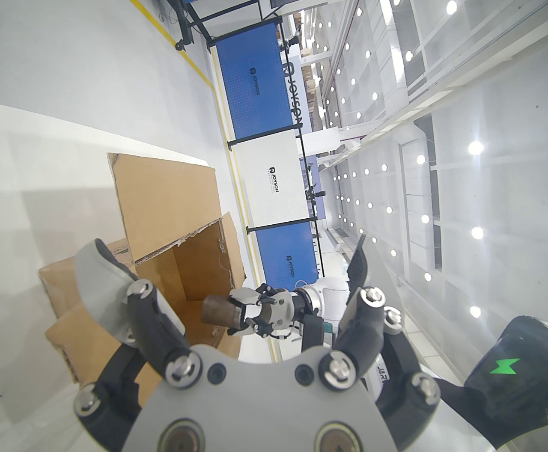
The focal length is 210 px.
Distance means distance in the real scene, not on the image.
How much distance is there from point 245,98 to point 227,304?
3.380 metres

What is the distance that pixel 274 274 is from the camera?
357.0cm

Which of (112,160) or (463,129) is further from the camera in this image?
(463,129)

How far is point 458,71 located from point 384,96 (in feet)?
6.418

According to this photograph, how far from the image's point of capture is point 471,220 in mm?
3711

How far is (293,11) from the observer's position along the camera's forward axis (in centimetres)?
242.4

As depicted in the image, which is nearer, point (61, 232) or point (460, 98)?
point (61, 232)

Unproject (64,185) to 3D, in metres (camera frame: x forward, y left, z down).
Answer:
(0.303, 0.308, -0.069)

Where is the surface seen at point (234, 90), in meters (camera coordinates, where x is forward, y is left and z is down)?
(3.002, 0.408, -2.082)

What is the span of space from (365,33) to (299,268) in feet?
20.439

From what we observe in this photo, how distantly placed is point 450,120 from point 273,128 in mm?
3707

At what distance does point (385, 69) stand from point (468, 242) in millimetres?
4228

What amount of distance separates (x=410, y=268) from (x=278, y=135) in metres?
5.171

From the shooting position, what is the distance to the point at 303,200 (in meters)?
3.188

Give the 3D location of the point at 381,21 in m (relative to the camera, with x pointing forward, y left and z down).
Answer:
(4.205, -2.707, -4.700)

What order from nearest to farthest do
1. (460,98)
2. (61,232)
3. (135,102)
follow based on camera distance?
1. (61,232)
2. (135,102)
3. (460,98)

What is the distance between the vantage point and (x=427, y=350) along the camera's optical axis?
4567 millimetres

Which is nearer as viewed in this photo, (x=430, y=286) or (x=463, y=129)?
(x=463, y=129)

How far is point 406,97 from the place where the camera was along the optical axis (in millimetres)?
4377

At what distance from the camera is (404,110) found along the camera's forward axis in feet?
13.621

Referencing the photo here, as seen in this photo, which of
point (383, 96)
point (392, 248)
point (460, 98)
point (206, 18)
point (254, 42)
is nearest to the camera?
point (206, 18)

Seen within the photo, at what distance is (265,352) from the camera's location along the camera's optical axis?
3394 millimetres

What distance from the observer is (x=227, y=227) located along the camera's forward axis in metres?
0.558
